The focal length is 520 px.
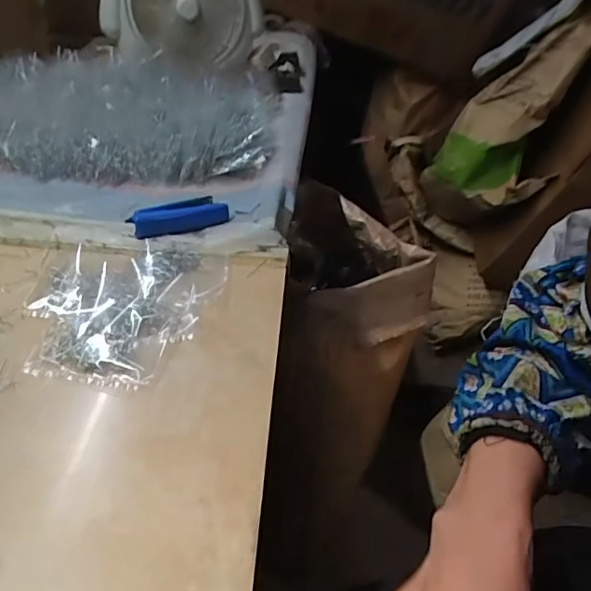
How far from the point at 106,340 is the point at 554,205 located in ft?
2.814

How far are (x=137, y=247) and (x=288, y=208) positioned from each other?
0.172 m

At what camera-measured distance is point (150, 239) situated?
523 mm

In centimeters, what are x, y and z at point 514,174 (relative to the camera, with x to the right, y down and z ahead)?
(41.4, -23.0, 98.8)

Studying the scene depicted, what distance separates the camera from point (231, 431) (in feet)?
1.210

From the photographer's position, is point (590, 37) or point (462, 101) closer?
point (590, 37)

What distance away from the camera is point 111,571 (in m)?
0.283

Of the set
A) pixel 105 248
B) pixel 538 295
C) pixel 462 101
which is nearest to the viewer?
pixel 538 295

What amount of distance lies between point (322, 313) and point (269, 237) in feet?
0.784

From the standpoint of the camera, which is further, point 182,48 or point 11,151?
point 182,48

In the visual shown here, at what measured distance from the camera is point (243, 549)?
0.298 meters

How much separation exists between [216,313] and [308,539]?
768 mm

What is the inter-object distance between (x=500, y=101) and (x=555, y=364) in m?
0.853

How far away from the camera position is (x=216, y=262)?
0.509 m

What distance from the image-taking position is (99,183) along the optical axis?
24.45 inches

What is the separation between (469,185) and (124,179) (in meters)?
0.698

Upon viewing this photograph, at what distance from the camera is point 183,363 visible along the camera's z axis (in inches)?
16.16

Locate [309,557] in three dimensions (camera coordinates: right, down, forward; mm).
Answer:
(29, 522, 1040)

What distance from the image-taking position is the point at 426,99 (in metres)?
1.425

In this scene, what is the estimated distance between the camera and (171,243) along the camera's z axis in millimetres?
521

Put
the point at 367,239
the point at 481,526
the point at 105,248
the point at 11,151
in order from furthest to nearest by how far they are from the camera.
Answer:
the point at 367,239
the point at 11,151
the point at 105,248
the point at 481,526

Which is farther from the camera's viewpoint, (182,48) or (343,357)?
(182,48)

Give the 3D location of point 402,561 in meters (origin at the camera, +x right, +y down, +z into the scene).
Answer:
(0.216, 0.536, 1.051)
